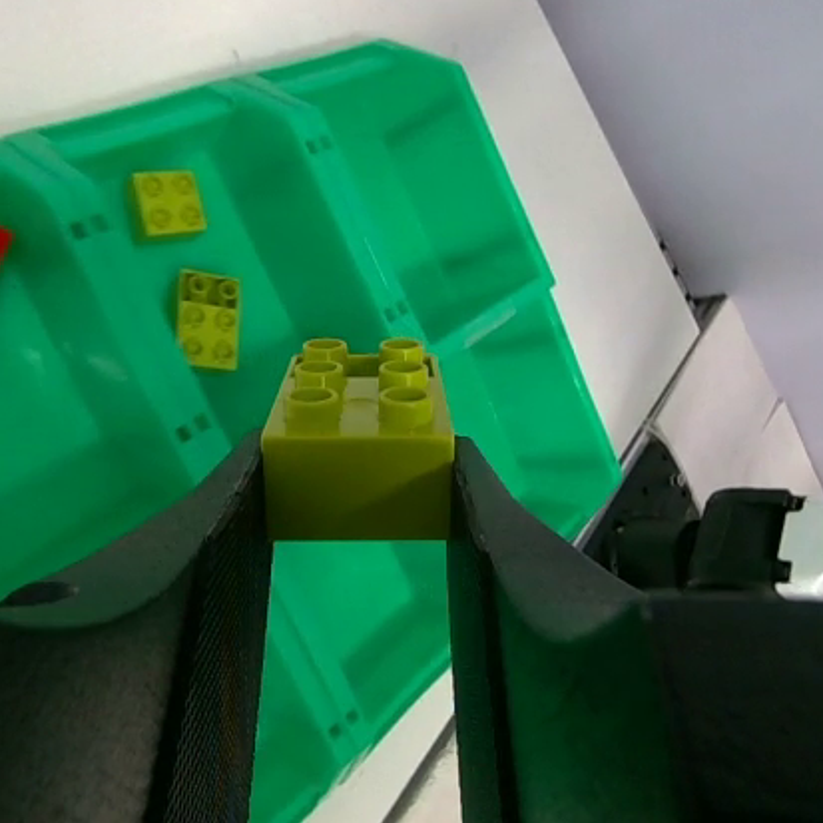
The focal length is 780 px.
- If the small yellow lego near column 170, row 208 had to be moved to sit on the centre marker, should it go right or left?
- Right.
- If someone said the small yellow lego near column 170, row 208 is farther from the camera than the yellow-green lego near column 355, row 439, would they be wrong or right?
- Right.
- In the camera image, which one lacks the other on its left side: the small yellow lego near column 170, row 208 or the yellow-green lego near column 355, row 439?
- The small yellow lego.
